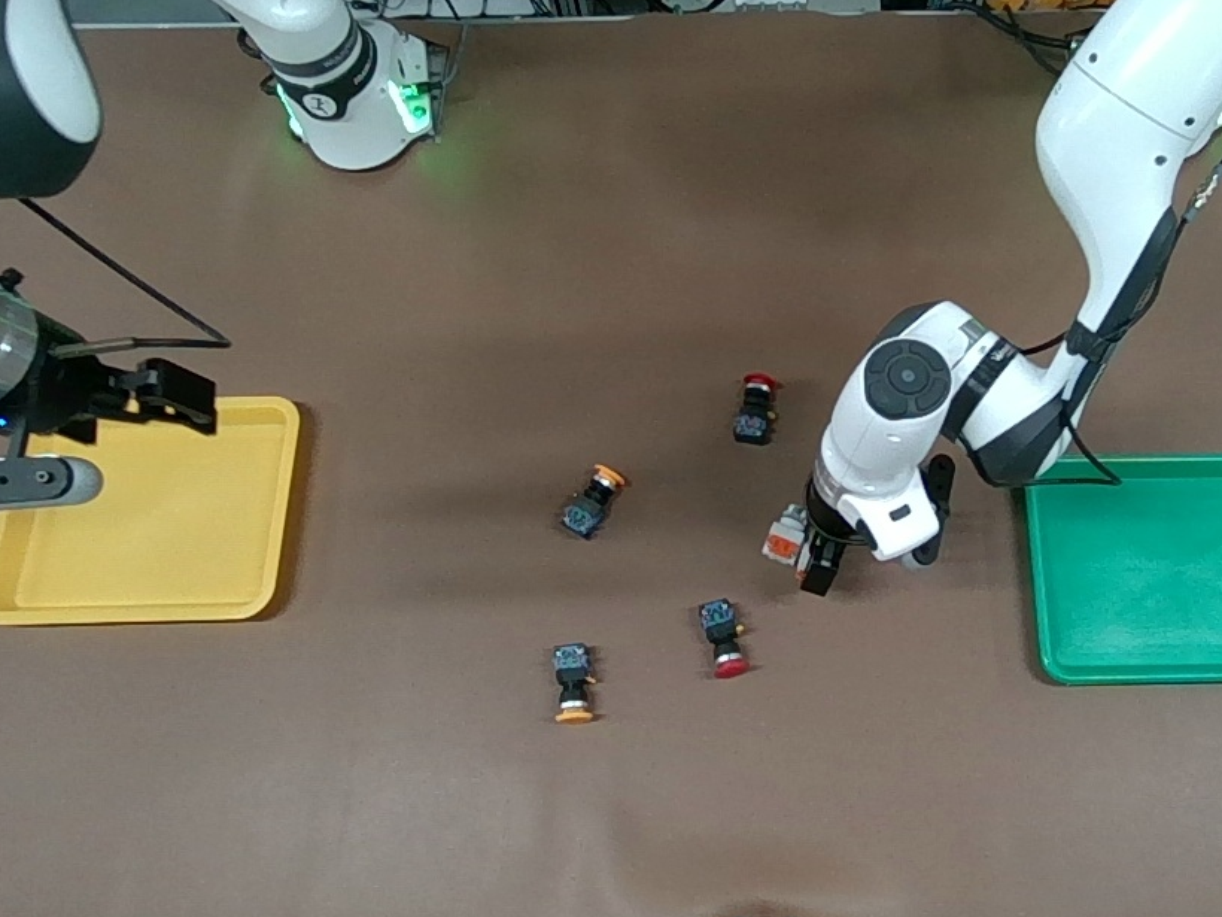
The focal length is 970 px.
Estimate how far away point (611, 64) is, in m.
1.329
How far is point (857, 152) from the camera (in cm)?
127.3
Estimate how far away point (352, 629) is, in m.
1.064
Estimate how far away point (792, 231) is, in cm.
123.0
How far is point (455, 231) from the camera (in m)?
1.242
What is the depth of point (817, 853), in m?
0.980
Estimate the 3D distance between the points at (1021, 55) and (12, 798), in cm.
149.2
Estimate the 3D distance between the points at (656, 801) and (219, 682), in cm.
49.4
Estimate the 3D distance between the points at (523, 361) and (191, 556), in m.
0.433
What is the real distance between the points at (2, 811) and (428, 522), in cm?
51.1
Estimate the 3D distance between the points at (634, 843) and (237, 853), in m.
0.406
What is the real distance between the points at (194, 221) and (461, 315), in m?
0.390
